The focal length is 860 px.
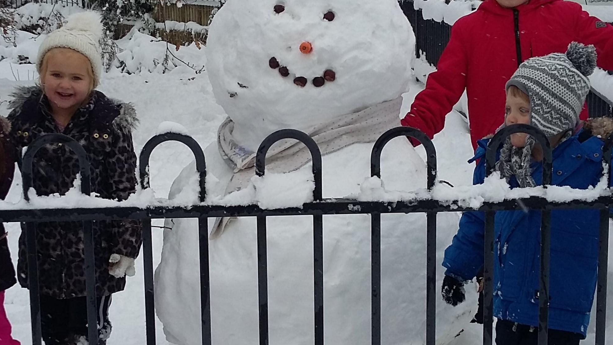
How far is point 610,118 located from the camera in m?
2.64

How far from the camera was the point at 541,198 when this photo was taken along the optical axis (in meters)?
2.33

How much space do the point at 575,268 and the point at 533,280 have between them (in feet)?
0.43

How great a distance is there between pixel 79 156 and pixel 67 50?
892mm

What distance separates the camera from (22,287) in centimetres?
370

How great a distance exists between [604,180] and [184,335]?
164 centimetres

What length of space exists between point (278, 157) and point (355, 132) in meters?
0.32

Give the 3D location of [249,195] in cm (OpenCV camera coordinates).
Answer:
(-15, 6, 228)

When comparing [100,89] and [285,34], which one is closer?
[285,34]

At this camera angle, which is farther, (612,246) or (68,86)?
(612,246)

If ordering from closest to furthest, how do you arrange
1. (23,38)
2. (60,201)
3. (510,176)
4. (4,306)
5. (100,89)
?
(60,201), (510,176), (4,306), (100,89), (23,38)

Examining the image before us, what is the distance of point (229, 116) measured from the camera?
3.44m

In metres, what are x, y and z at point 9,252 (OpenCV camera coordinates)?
(-1.09, 0.30, 3.17)

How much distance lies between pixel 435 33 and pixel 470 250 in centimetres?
530

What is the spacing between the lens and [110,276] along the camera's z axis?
312 centimetres

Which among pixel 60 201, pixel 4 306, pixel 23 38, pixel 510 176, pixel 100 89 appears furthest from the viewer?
pixel 23 38

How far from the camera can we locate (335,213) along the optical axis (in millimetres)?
2252

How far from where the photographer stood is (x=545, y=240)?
2.39 meters

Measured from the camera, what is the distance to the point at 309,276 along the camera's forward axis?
115 inches

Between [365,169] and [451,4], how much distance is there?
450cm

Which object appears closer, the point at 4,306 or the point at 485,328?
the point at 485,328

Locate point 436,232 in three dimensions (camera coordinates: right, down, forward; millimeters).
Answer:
(425, 195, 2841)

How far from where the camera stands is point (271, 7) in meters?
3.16
